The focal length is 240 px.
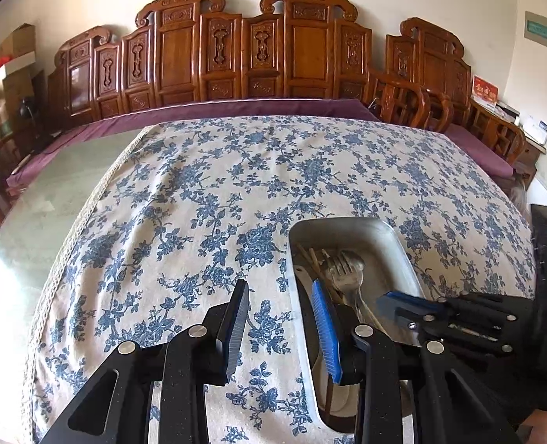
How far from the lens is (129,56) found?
95.0 cm

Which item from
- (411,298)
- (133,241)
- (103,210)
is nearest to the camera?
(411,298)

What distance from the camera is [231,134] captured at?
53.7 cm

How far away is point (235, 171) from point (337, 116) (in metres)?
0.733

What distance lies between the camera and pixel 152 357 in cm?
6.6

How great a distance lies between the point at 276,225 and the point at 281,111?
2.699 feet

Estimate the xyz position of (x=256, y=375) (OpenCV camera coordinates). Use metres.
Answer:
(-0.017, 0.141, 0.189)

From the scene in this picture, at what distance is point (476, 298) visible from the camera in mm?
134

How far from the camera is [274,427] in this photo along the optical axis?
0.151 metres

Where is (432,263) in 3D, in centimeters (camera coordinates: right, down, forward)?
(22.2, 5.8, 27.9)

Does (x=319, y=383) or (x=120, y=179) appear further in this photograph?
(x=120, y=179)

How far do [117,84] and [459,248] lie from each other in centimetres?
165.8

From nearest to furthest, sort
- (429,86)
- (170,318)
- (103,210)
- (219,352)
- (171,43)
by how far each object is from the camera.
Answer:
(219,352) < (170,318) < (103,210) < (171,43) < (429,86)

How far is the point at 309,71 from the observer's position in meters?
1.085

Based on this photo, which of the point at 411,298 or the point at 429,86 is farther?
the point at 429,86

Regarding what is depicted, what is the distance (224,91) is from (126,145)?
2.579ft

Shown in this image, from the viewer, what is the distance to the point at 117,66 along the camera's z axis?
96.8 cm

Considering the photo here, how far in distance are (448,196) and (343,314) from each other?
0.455 meters

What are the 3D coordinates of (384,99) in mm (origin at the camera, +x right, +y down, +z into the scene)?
(519, -584, 945)

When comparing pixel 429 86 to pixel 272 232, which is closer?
pixel 272 232

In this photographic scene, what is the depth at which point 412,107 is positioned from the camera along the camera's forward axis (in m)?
0.759

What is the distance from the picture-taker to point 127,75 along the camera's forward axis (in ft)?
3.311

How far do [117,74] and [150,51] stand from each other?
0.251m
